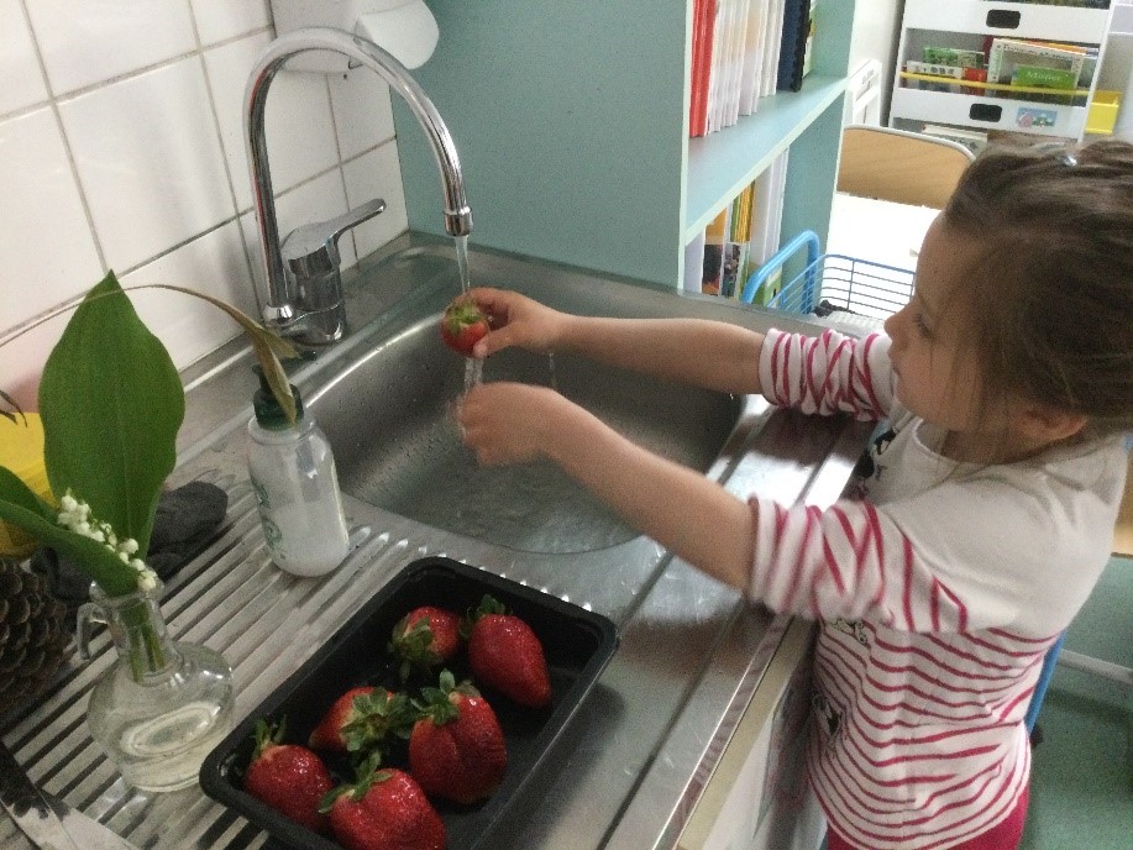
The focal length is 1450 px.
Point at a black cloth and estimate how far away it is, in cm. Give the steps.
Position in the image: (167, 540)
Opposite edges: (48, 587), (226, 503)
Span in the image = sqrt((226 - 48)^2 + (587 - 503)^2) = 197 px
Physical span: about 14.5 cm
Distance = focal length * physical span / span in the image = 1450 * 14.5 / 197 = 106.7 cm
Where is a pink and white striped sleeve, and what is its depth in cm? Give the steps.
Position in the image: (846, 568)
Opposite edges: (758, 536), (968, 610)
Span in the image = sqrt((968 - 758)^2 + (610 - 536)^2) = 223 px
Physical span: about 14.7 cm
Distance = focal length * physical span / span in the image = 1450 * 14.7 / 223 = 95.6 cm
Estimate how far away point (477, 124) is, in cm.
140.1
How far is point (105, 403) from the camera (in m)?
0.90
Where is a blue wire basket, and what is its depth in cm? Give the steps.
Position in the image: (829, 283)
Opposite edges: (748, 278), (912, 289)
Span in the image = sqrt((912 - 748)^2 + (289 - 278)^2) = 164 px
Physical span: about 23.4 cm
Distance = focal length * physical span / span in the image = 1450 * 23.4 / 164 = 206.9 cm
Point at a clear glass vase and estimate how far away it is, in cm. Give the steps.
Position in the image: (155, 693)
Opposite edges: (95, 584), (184, 787)
Span in the image = sqrt((184 - 95)^2 + (787 - 584)^2) = 222 px
Physical span: about 13.9 cm
Distance = focal length * physical span / span in the image = 1450 * 13.9 / 222 = 90.8 cm
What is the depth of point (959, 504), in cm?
95.7
